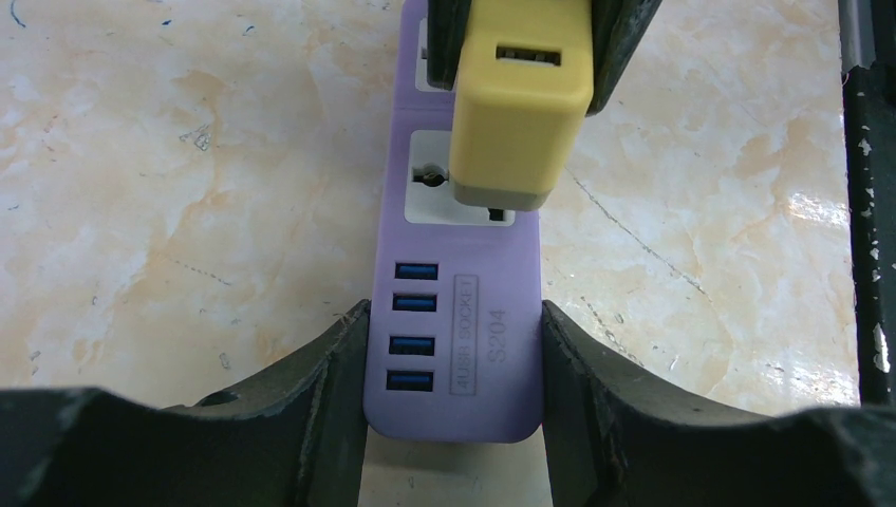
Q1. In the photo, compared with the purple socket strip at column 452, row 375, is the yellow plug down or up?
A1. Up

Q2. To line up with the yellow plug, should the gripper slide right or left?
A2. Right

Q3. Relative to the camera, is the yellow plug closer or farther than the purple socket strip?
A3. Closer

